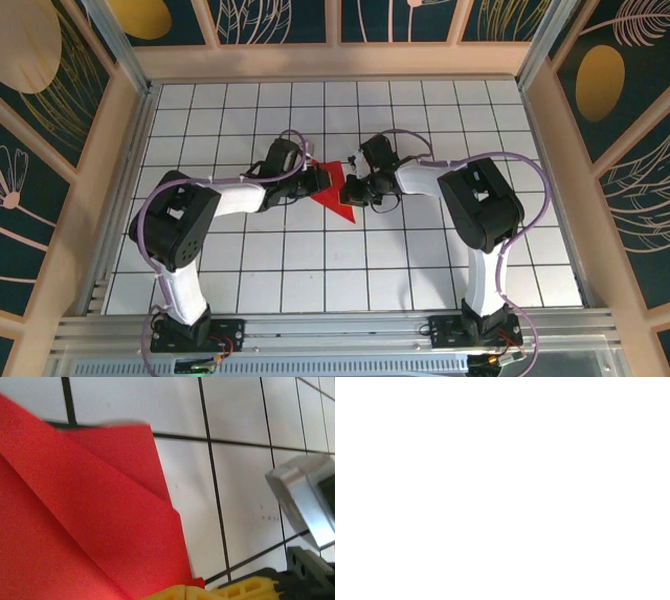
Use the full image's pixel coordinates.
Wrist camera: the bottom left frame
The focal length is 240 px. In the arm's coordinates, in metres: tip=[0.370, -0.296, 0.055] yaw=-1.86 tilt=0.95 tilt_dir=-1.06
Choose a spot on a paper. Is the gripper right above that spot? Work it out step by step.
Paper: pixel (67, 521)
Going straight down, the gripper lands at: (127, 585)
Offset right in the image ≈ -0.031 m
Offset up in the image ≈ 0.031 m
Image right, in the arm's axes = (cos(yaw), sin(yaw)) = (cos(-1.86), sin(-1.86)) = (-0.285, -0.958)
Image up, in the arm's axes = (-sin(yaw), cos(yaw)) = (0.958, -0.285)
Move = offset right × image right + offset up × image up = -0.031 × (-0.285, -0.958) + 0.031 × (0.958, -0.285) = (0.039, 0.021) m
Goal = tip + move = (0.370, -0.296) + (0.039, 0.021) = (0.409, -0.275) m
Length of the move = √(0.039² + 0.021²) = 0.044 m
Lined up (within 0.02 m)? 0.044 ≥ 0.02, so no
